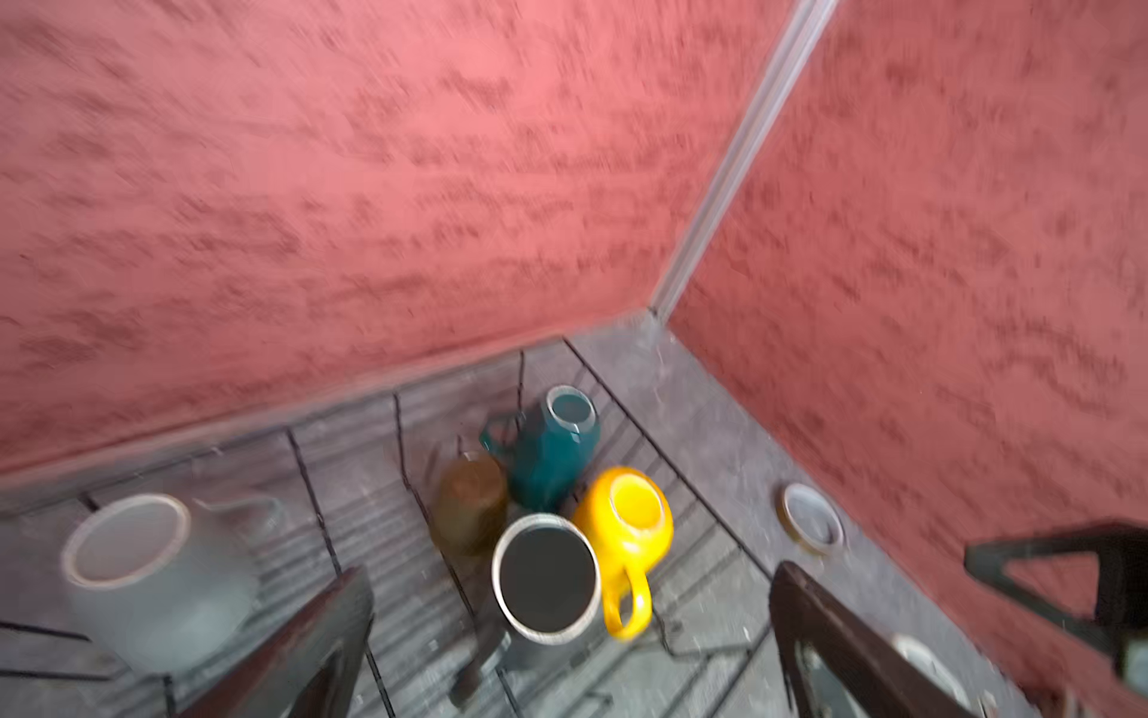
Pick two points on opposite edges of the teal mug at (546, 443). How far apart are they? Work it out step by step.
Physical span ≈ 8.5 cm
Edges: (529, 408), (570, 489)
Apparent span = √((570 − 529)² + (489 − 408)²) = 91 px
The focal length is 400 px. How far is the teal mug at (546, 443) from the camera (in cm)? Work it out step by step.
Distance = focal length × physical span ÷ apparent span = 400 × 8.5 ÷ 91 = 37.4 cm
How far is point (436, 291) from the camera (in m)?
0.492
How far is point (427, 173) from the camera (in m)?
0.390
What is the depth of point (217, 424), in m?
0.416
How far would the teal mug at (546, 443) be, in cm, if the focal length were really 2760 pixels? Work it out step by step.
Distance = focal length × physical span ÷ apparent span = 2760 × 8.5 ÷ 91 = 257.8 cm
